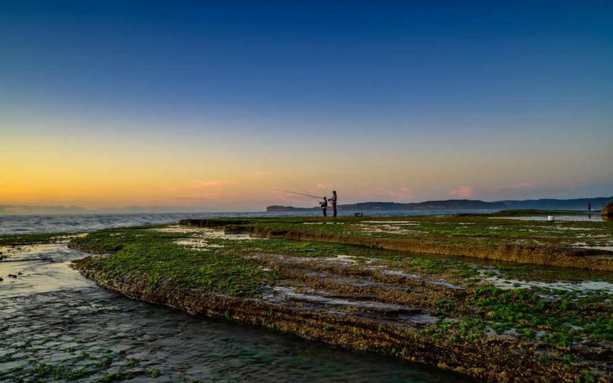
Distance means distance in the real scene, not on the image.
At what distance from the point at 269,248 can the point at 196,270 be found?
25.1 feet

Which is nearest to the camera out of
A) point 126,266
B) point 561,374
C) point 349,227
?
point 561,374

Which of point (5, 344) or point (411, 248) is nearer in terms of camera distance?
point (5, 344)

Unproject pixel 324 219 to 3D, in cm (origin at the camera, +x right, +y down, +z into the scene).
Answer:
(266, 409, 5012)

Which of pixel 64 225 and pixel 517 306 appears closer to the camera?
pixel 517 306

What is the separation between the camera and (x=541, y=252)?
17.8 m

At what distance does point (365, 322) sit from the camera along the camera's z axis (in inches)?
405

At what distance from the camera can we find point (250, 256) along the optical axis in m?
21.2

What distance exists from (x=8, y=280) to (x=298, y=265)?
15852 mm

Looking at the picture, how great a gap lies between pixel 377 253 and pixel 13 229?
226ft

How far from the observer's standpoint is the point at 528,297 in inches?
451

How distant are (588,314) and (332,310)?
24.0ft

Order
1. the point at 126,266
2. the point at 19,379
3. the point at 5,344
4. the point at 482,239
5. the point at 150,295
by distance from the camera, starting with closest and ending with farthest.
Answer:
1. the point at 19,379
2. the point at 5,344
3. the point at 150,295
4. the point at 126,266
5. the point at 482,239

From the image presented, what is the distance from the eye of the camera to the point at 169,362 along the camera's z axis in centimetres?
945

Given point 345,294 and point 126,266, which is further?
point 126,266

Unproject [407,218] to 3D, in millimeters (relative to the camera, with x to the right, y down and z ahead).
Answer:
(15926, 4282, 54656)

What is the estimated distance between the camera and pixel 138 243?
29.5m

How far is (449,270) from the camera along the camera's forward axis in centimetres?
1596

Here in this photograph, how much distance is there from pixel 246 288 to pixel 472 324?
327 inches

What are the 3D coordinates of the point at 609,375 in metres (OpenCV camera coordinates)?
(5.99, 3.64, 6.86)

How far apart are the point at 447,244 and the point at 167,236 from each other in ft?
87.0

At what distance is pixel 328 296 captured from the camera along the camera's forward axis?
12633 mm

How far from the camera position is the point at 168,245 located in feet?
88.2
